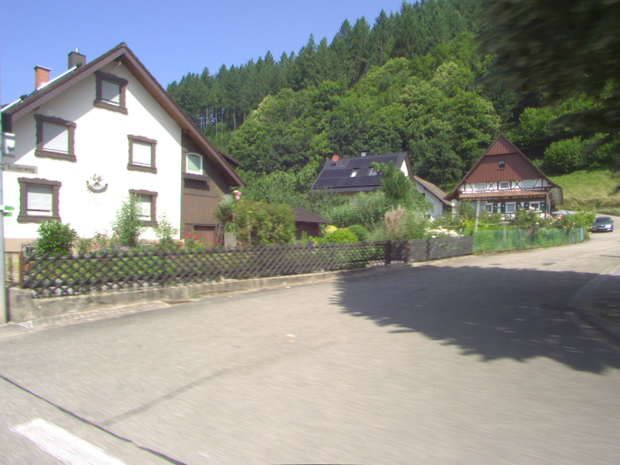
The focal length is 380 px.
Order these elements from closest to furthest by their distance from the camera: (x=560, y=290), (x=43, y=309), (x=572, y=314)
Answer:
(x=572, y=314) < (x=43, y=309) < (x=560, y=290)

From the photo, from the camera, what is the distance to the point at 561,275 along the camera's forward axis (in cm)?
1090

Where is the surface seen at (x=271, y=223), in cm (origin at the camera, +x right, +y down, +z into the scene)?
(-136, -32, 1353)

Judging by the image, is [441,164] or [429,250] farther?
[441,164]

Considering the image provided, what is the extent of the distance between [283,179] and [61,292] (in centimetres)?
3949

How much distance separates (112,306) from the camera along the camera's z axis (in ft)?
25.9

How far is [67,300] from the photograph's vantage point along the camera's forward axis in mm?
7435

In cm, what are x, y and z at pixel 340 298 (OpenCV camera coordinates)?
(67, 138, 825)

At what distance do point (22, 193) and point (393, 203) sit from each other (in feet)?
54.5

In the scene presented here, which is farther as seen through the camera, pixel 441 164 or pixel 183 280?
pixel 441 164

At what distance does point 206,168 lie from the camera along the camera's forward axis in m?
21.2

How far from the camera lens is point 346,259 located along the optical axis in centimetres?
1194

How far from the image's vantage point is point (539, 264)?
13712 mm

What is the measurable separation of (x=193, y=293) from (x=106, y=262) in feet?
6.66

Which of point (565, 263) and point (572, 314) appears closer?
point (572, 314)

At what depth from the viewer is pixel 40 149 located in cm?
1539

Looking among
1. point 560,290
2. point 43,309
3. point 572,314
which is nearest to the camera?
point 572,314

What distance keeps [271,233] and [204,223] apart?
9.02m

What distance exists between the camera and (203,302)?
27.0 ft

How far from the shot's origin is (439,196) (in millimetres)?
53745

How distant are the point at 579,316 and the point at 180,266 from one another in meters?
7.84

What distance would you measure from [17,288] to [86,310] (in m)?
1.20

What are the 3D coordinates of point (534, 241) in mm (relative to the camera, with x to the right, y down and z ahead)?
(13178, 514, 22135)
